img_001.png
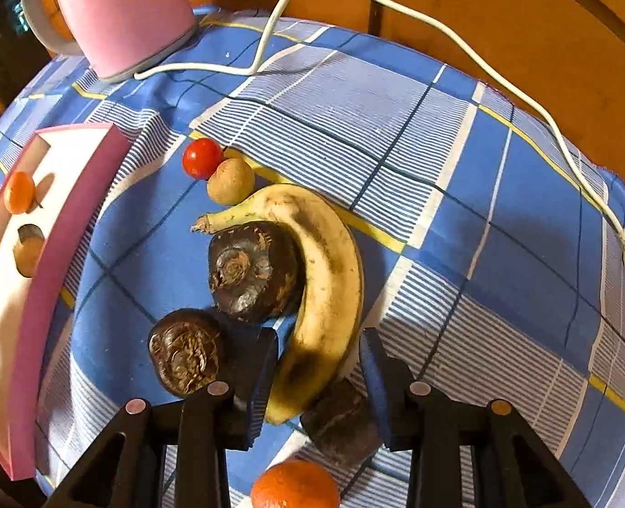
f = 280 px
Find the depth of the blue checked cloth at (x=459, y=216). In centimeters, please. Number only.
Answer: 15.2
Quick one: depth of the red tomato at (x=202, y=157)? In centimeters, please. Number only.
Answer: 14.8
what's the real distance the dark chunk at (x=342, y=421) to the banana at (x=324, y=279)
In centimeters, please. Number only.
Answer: 5.9
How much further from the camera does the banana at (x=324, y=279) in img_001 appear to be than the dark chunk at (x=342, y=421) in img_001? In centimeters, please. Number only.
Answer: 2.8
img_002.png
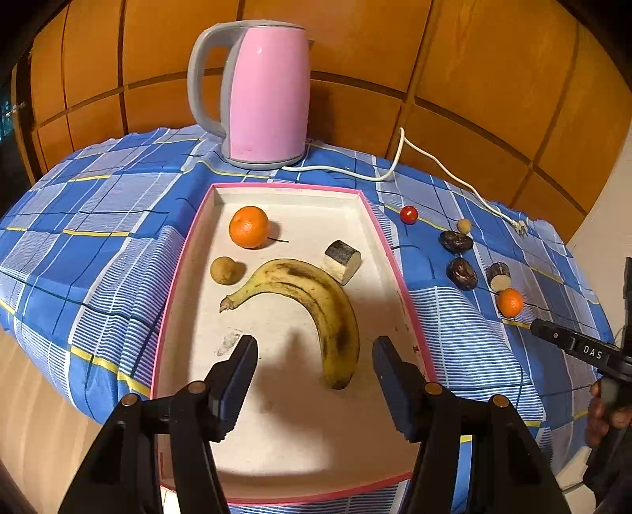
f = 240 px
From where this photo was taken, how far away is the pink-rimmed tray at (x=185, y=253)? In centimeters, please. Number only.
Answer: 18.9
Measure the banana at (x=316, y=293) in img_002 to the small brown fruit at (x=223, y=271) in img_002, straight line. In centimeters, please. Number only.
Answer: 7.9
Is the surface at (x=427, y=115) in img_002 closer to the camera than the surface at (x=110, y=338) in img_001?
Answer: No
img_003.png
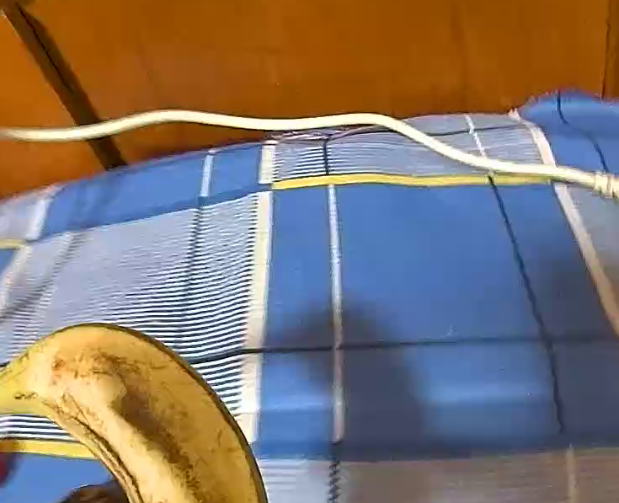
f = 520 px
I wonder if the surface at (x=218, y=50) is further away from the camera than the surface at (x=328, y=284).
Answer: Yes
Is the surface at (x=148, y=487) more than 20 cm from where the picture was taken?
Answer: No
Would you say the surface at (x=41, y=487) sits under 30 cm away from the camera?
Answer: Yes
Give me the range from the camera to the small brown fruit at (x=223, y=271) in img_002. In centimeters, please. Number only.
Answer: 19.3
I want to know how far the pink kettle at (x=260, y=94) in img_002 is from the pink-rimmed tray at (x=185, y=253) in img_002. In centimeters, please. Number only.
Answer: 24.2
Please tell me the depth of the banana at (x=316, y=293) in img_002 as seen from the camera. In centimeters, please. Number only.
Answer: 18.4
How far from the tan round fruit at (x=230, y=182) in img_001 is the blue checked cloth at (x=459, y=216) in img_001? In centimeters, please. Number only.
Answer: 13.4
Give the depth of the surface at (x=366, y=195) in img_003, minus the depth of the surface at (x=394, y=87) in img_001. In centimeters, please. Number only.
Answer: 9.0
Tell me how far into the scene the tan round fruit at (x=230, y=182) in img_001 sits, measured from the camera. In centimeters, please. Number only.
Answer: 14.1
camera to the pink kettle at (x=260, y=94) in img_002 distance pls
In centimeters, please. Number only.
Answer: 25.8
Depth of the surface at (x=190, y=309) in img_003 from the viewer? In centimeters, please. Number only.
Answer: 25.4
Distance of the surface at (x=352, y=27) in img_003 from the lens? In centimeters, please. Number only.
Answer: 31.2
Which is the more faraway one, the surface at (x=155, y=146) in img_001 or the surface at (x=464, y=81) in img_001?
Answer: surface at (x=464, y=81) in img_001
